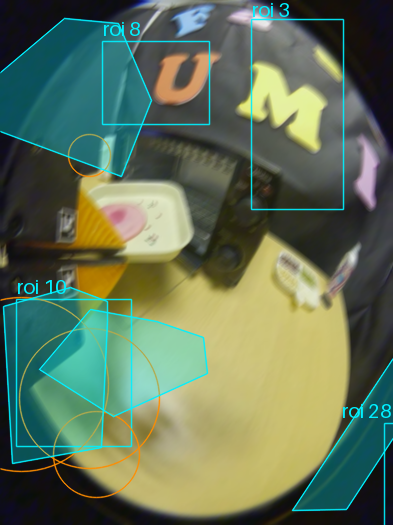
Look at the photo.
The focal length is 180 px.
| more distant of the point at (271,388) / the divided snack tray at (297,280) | The divided snack tray at (297,280) |
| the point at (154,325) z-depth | 20.2 centimetres |
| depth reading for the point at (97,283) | 9.6 centimetres |
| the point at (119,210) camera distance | 19.0 centimetres |
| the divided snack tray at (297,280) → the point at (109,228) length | 41.0 centimetres |
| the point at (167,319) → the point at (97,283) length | 13.6 centimetres |
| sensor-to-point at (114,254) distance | 12.8 centimetres |
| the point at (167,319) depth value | 21.5 centimetres |
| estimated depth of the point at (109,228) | 11.3 centimetres |
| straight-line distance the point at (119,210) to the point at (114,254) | 9.1 centimetres |
